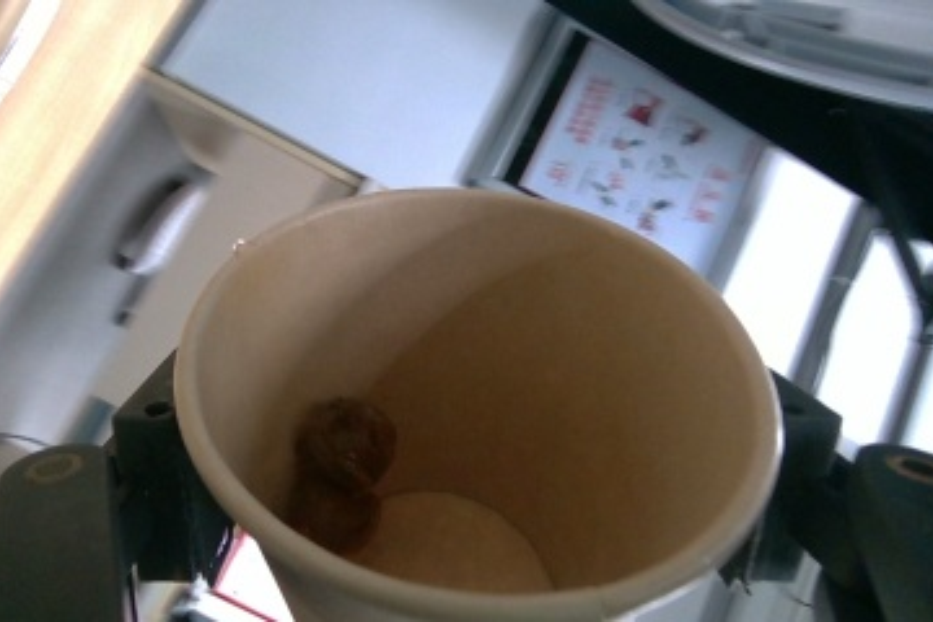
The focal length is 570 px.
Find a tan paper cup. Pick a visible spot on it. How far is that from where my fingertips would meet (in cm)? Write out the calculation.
Where the fingertips would meet: pixel (442, 343), depth ≈ 11.2 cm
Tan paper cup: pixel (470, 307), depth ≈ 12.2 cm
Forward = object depth - fingertip depth = 12.2 - 11.2 = 1.0 cm
Right of the fingertips ≈ 0.7 cm
Down from the fingertips ≈ -0.7 cm
Straight-line distance = √(forward² + right² + down²) = √(1.0² + 0.7² + (-0.7)²) = 1.4 cm
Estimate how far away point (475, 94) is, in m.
1.496
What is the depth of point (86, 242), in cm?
161.0
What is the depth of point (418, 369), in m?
0.136
